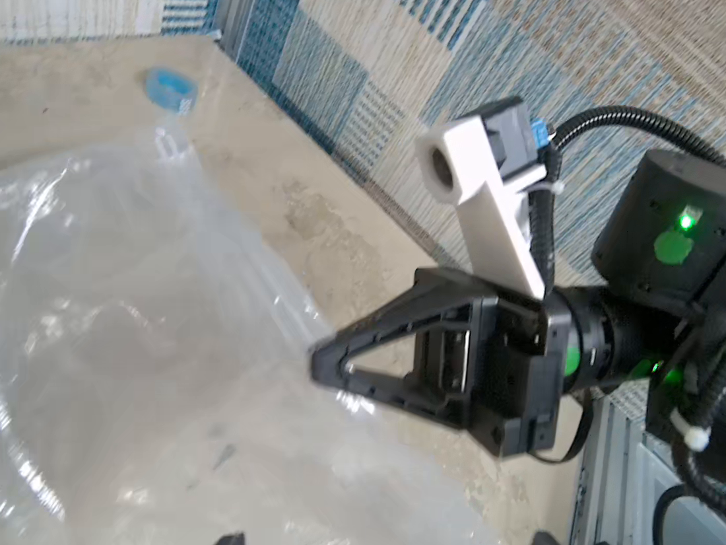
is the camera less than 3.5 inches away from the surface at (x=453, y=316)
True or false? false
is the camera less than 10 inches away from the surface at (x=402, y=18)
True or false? false
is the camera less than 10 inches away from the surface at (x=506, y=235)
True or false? true
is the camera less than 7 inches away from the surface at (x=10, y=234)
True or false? false
